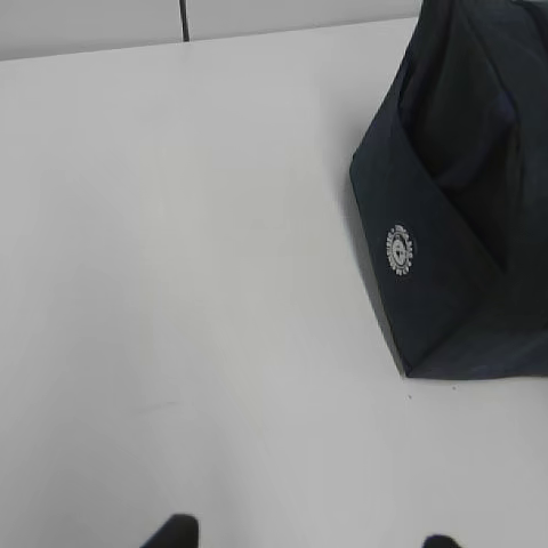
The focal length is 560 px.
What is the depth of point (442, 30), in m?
0.29
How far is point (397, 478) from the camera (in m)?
0.33
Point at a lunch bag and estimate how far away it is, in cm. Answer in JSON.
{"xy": [502, 206], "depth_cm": 25.7}
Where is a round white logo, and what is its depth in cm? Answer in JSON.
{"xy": [403, 249], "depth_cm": 34.2}
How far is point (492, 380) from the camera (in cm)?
36.0
